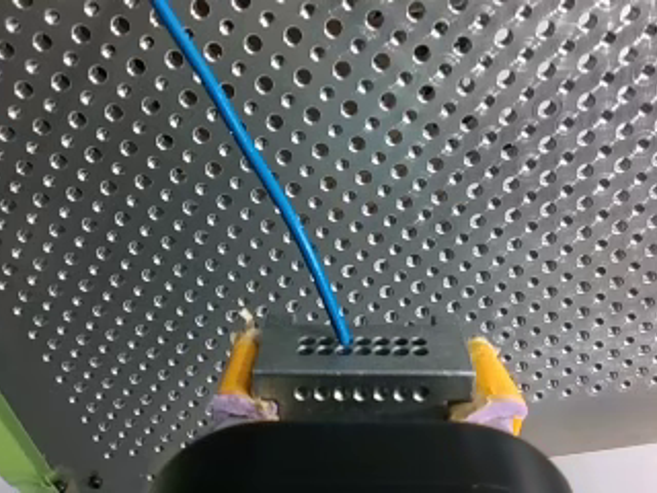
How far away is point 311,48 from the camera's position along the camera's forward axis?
1.007 ft

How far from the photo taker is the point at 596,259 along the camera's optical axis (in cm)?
36.7

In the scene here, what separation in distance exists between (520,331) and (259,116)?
21.6cm

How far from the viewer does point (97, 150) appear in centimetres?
34.4

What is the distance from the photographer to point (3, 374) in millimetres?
430

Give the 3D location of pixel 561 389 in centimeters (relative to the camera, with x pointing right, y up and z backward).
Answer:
(16.3, -10.0, -42.5)

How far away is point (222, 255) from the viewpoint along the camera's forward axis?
37.3 centimetres

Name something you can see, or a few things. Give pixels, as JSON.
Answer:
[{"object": "connector", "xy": [360, 381]}]

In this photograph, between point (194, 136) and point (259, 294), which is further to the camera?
point (259, 294)

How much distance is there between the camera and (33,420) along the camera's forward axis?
45.3 cm

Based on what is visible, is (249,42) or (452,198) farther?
(452,198)

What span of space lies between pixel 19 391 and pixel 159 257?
0.157 meters

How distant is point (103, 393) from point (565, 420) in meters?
0.330

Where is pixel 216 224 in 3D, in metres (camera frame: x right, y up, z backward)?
(-0.065, 0.012, -0.362)

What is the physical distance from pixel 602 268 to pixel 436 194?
0.117 m

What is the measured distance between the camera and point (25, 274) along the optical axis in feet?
1.261

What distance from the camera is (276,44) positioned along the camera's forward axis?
1.007 feet

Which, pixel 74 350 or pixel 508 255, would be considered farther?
pixel 74 350
